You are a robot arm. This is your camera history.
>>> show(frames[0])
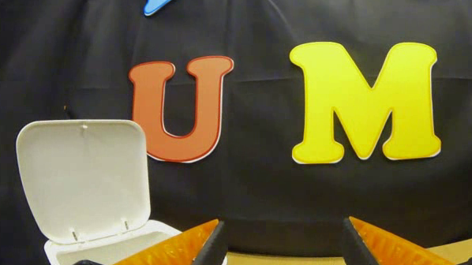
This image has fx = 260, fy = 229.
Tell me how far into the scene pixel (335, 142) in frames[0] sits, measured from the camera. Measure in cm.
52.0 cm
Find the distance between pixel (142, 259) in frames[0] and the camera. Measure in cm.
10.0 cm
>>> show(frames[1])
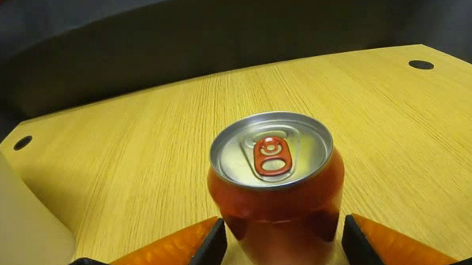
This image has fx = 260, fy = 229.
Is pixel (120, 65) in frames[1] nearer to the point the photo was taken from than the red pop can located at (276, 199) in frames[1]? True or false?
false
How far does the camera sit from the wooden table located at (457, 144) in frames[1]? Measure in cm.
19.1 cm
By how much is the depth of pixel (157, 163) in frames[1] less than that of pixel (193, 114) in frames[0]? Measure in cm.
33.6 cm
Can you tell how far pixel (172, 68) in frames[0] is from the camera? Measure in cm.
63.9 cm
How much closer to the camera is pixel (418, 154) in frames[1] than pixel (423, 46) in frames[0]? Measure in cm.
23.3 cm
